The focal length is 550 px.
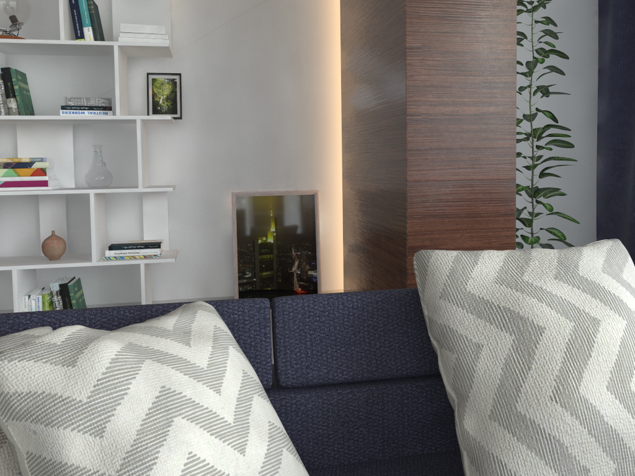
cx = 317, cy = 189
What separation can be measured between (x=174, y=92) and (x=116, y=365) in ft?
8.08

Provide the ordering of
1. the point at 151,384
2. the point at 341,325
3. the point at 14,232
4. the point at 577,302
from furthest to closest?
1. the point at 14,232
2. the point at 341,325
3. the point at 577,302
4. the point at 151,384

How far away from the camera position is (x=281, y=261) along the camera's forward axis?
3.14 metres

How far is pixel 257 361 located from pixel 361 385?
0.21 metres

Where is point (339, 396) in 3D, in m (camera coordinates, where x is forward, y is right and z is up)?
(1.02, 0.04, -0.39)

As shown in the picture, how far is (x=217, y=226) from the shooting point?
10.2 ft

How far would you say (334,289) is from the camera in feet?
10.7

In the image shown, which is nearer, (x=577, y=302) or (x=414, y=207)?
(x=577, y=302)

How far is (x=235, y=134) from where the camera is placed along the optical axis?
309 cm

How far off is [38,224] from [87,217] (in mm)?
245

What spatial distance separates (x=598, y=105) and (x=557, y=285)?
2.82 metres

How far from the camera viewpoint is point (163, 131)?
9.90 ft

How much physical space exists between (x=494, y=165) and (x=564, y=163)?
147cm

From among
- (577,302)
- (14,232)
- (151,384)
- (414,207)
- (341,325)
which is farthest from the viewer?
(14,232)

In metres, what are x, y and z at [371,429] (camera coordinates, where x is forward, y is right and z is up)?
(1.03, 0.10, -0.45)

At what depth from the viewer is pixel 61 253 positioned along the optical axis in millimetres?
2759

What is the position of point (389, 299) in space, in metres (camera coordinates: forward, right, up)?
(1.08, 0.14, -0.22)

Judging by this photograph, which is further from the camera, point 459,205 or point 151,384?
point 459,205

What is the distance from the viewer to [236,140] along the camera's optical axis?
10.2 feet

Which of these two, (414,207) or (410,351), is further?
(414,207)

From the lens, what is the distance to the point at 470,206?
6.99ft

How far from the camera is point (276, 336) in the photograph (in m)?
1.03

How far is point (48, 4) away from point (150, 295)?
164 centimetres
